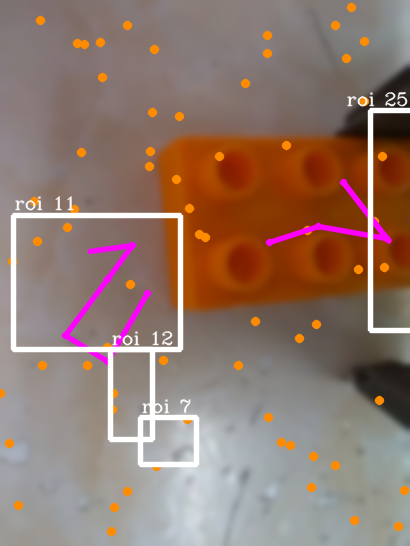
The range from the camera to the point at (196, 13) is 89 mm.
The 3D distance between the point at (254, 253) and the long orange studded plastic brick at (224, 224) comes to 7 mm.
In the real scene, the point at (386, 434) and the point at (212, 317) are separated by 48 mm, point to point.
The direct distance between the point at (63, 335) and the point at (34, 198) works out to 26 mm.
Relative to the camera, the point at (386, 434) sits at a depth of 105 mm.
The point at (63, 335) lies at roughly 76 mm from the camera.
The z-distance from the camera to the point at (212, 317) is 88 mm.
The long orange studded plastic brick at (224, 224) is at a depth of 79 mm.
